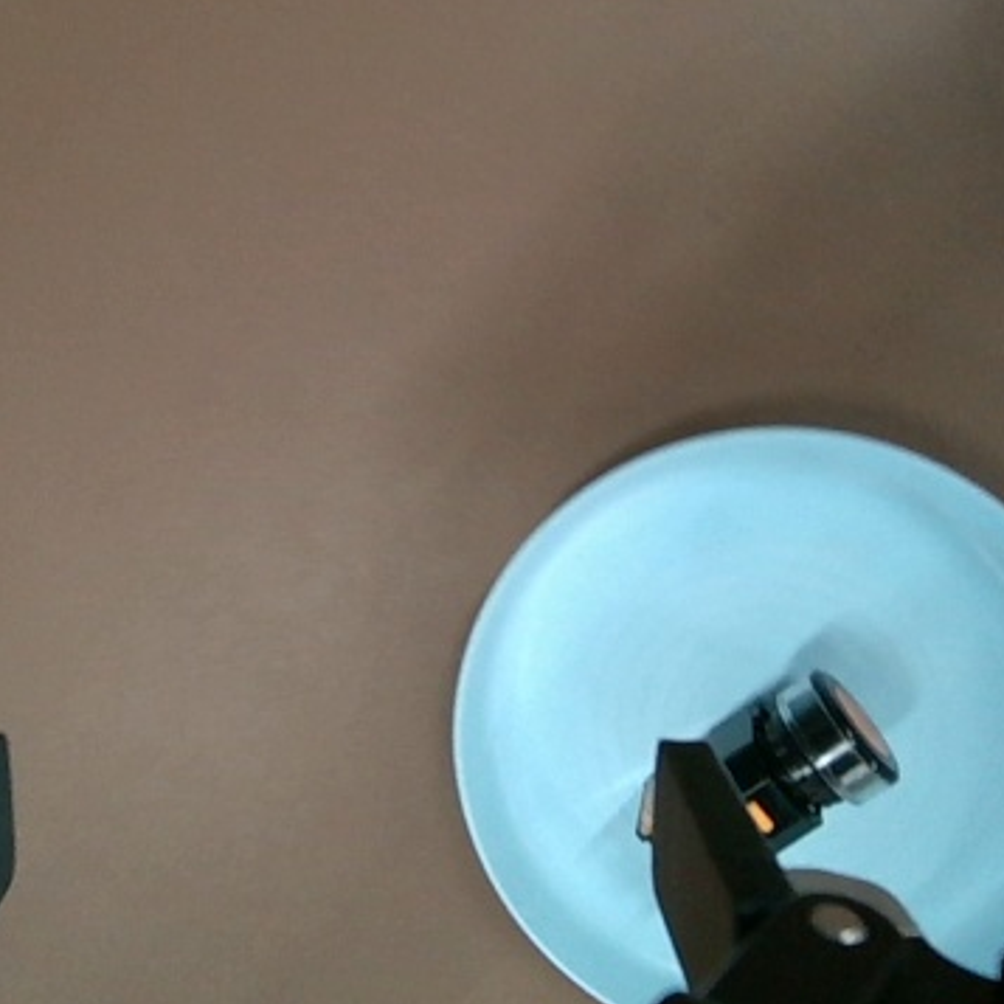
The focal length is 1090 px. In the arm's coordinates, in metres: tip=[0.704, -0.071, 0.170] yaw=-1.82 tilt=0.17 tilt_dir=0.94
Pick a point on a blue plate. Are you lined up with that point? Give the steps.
Blue plate: pixel (726, 563)
Spot straight below the gripper: (459, 571)
Offset right in the picture ≈ 0.078 m
Offset up in the picture ≈ 0.004 m
Picture right, in the arm's axes = (cos(yaw), sin(yaw)) = (cos(-1.82), sin(-1.82)) = (-0.247, -0.969)
Picture up, in the arm's axes = (-sin(yaw), cos(yaw)) = (0.969, -0.247)
Move = offset right × picture right + offset up × picture up = 0.078 × (-0.247, -0.969) + 0.004 × (0.969, -0.247) = (-0.015, -0.077) m
New position = tip + move = (0.704, -0.071) + (-0.015, -0.077) = (0.689, -0.148) m
Length of the move = √((-0.015)² + (-0.077)²) = 0.078 m
Lined up (within 0.02 m)? 0.078 ≥ 0.02, so no
